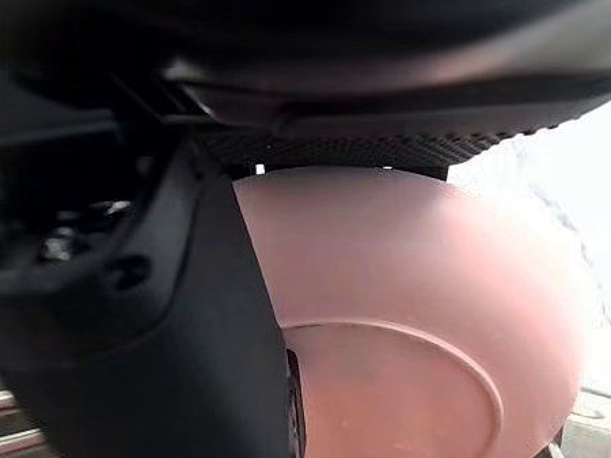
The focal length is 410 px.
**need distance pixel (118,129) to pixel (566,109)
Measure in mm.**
62 mm

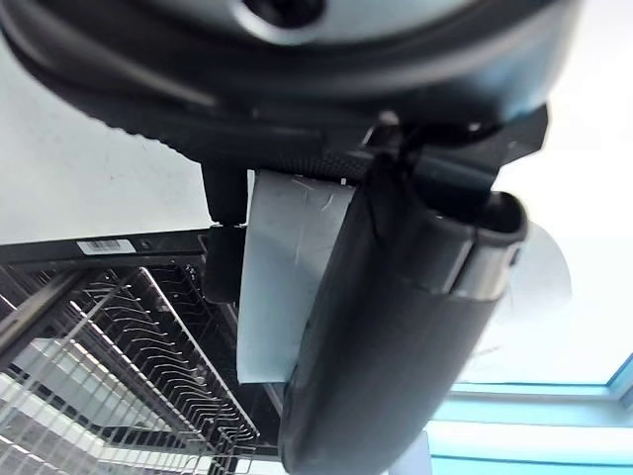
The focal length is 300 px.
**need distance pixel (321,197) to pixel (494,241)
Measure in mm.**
58 mm

